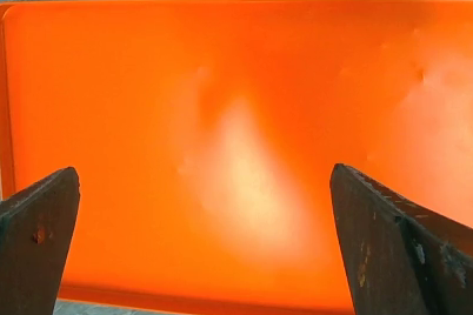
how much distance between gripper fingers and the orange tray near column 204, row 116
Distance is 143 millimetres.

